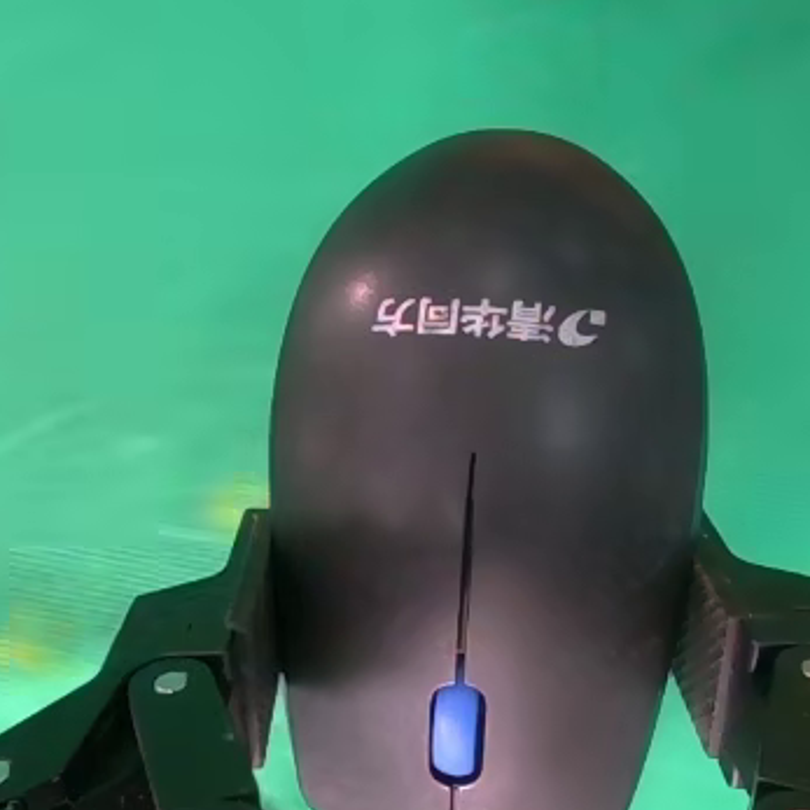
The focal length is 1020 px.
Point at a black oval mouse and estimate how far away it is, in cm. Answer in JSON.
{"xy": [486, 405], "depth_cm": 12.7}
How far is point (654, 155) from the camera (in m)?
0.224
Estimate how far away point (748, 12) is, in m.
0.225
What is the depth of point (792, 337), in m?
0.227
